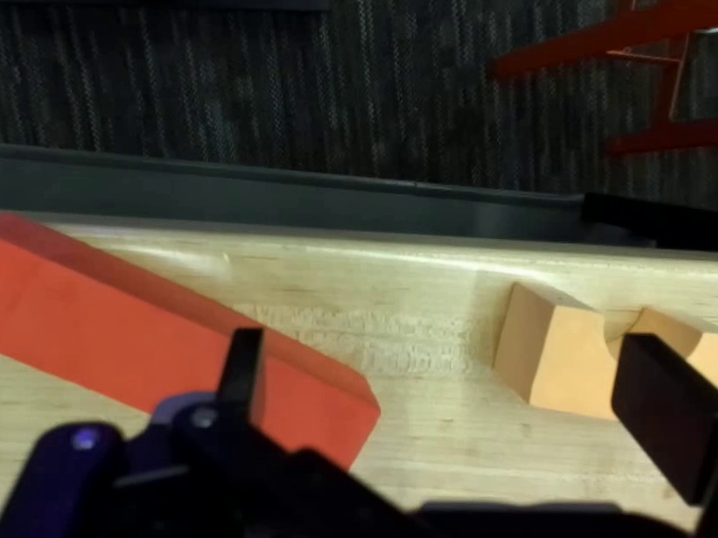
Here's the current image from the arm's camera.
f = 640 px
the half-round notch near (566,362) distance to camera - 227mm.
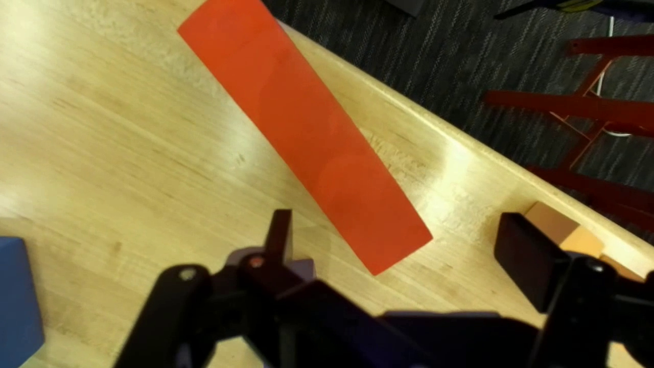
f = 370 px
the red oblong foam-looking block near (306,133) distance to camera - 170mm.
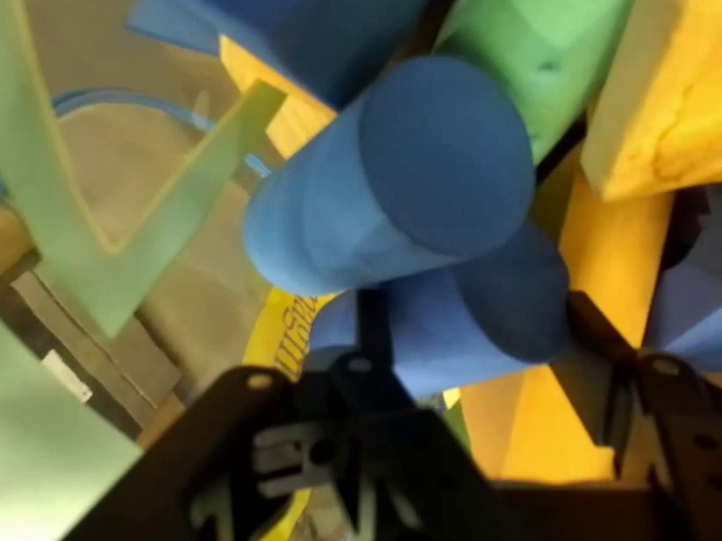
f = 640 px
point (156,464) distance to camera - 95mm.
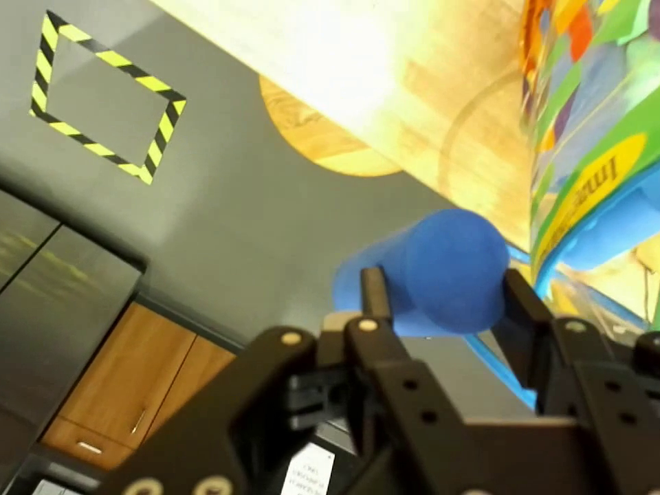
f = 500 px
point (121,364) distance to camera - 2304mm.
